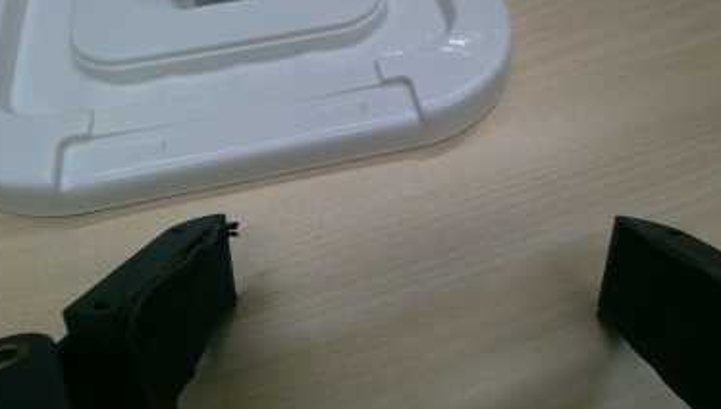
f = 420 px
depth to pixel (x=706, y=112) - 0.12 m
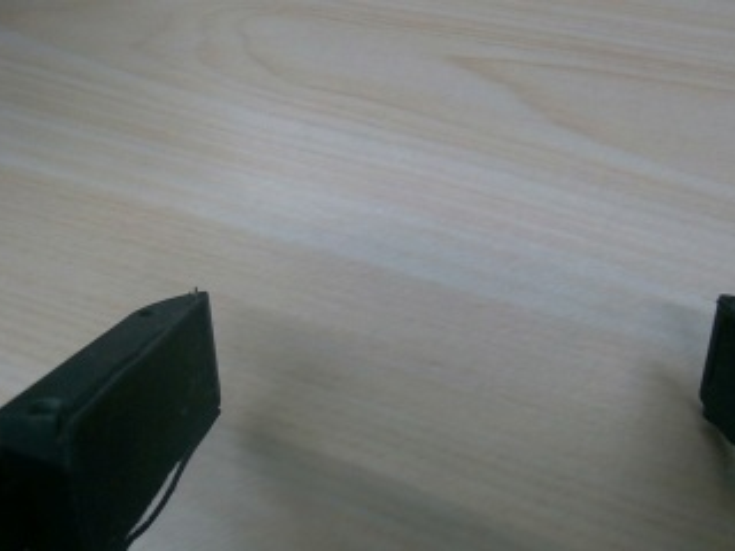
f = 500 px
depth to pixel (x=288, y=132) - 0.14 m
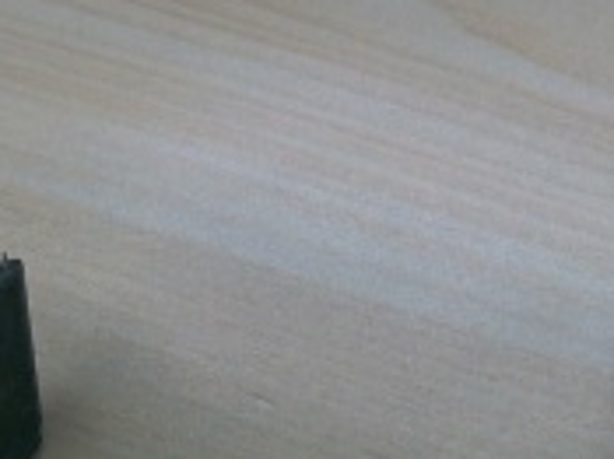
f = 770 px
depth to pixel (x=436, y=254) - 0.11 m
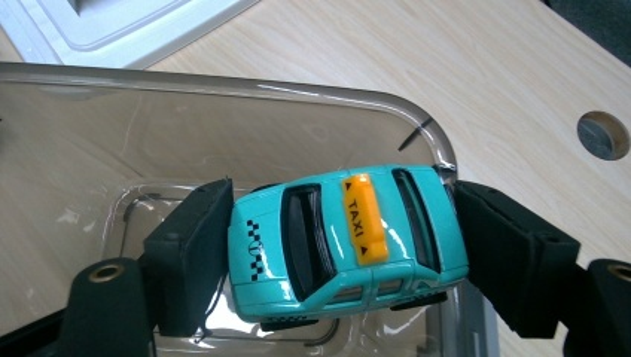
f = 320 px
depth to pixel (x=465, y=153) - 0.28 m
